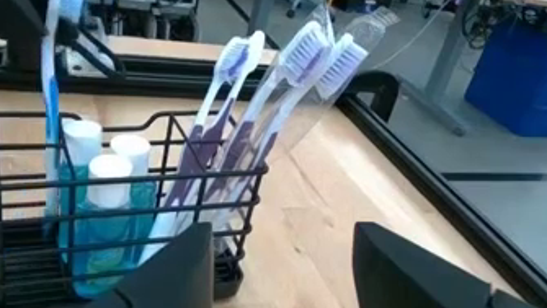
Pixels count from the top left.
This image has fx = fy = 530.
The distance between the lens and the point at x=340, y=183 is 20.5 inches.
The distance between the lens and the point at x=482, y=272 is 17.6 inches.
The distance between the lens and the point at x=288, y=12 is 151.9 inches.
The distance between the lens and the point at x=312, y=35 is 10.2 inches.
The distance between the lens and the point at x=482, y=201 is 94.8 inches.
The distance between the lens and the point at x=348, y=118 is 26.1 inches.
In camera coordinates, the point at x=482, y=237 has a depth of 18.6 inches.
